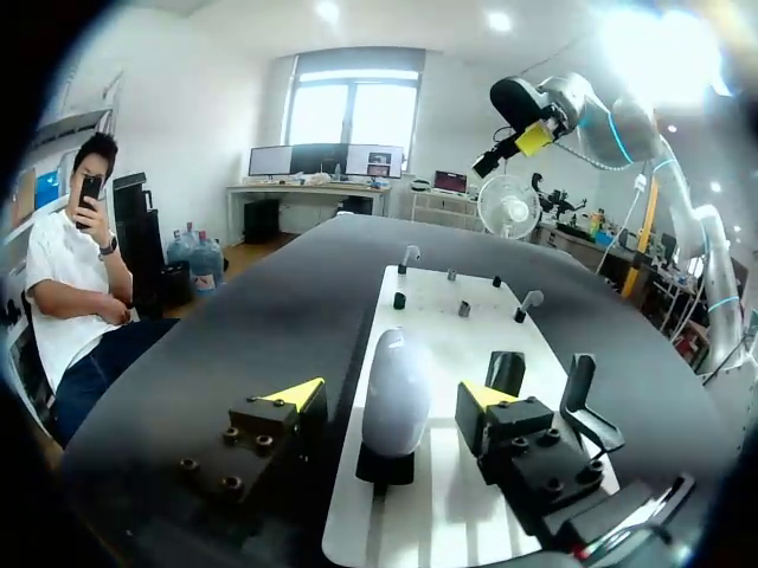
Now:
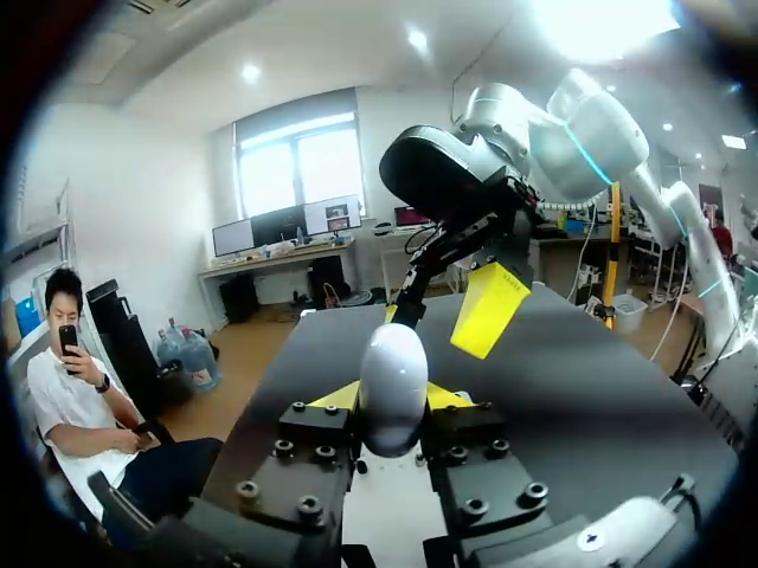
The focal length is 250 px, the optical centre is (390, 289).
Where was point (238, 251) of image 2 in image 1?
[272, 174]
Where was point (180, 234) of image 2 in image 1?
[219, 147]
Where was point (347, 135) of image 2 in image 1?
[407, 92]
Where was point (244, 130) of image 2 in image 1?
[306, 64]
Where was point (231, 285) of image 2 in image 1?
[256, 206]
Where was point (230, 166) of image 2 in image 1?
[284, 94]
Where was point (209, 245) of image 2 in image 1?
[244, 163]
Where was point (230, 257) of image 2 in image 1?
[263, 178]
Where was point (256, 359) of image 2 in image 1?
hidden
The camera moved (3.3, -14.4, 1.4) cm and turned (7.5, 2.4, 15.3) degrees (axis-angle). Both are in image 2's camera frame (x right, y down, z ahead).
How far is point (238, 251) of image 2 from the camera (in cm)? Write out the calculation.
Match in image 1: (272, 174)
Lens distortion: too large to triangulate
Depth by eye ≈ 234.4 cm
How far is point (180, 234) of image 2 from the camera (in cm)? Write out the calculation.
Match in image 1: (219, 147)
Lens distortion: too large to triangulate
Depth by eye ≈ 184.7 cm
